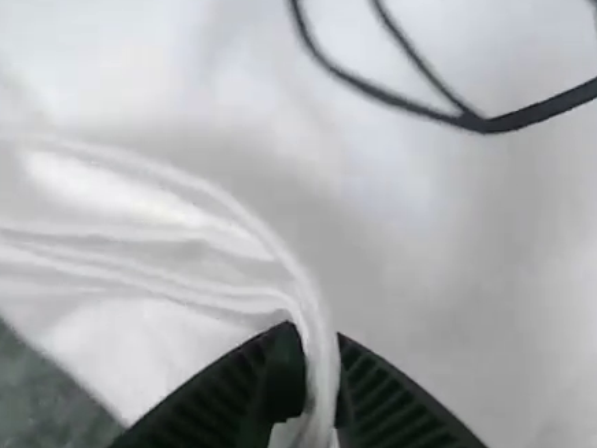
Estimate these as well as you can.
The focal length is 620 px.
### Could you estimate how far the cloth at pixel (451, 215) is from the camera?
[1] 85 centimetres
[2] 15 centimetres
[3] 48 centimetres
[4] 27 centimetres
[2] 15 centimetres

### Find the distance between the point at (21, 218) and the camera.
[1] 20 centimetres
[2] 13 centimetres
[2] 13 centimetres

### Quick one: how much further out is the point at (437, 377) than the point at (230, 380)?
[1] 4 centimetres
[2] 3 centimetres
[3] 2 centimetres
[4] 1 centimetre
[1] 4 centimetres

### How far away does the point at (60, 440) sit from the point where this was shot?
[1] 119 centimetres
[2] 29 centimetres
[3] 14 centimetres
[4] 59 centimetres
[3] 14 centimetres

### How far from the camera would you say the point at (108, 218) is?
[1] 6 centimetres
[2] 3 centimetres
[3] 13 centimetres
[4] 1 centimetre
[3] 13 centimetres

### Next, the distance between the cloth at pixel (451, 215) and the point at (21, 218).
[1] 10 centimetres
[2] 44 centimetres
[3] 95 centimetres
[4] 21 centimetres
[1] 10 centimetres

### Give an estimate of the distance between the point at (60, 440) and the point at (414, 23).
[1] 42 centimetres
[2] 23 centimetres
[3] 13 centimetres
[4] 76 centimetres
[3] 13 centimetres

